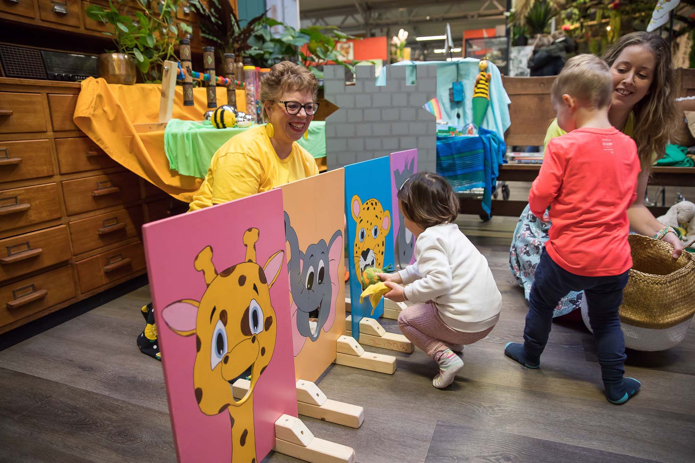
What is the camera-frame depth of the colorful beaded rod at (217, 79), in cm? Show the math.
Edges: (178, 66), (244, 85)
True span across the line of sight ≈ 38.6 cm
Apparent span = √((244 - 178)² + (85 - 66)²) = 69 px
Focal length ≈ 460 px
Depth = focal length · true span / apparent span = 460 · 38.6 / 69 = 257.3 cm
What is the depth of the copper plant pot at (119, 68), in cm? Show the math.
Edges: (98, 68), (135, 68)
True span across the line of sight ≈ 19.5 cm
Apparent span = 135 - 98 = 37 px
Depth = focal length · true span / apparent span = 460 · 19.5 / 37 = 242.4 cm
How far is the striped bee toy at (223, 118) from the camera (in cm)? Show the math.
Edges: (210, 118), (236, 118)
True span across the line of sight ≈ 13.0 cm
Apparent span = 236 - 210 = 26 px
Depth = focal length · true span / apparent span = 460 · 13.0 / 26 = 230.0 cm
